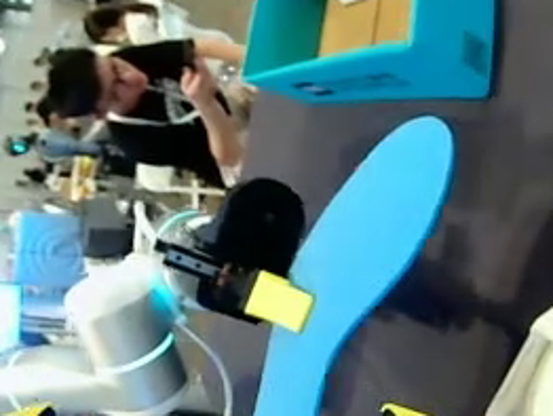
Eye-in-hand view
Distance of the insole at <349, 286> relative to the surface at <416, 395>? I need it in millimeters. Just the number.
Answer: 339
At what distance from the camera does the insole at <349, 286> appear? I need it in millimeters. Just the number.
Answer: 227
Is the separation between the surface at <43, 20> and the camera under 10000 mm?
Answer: yes
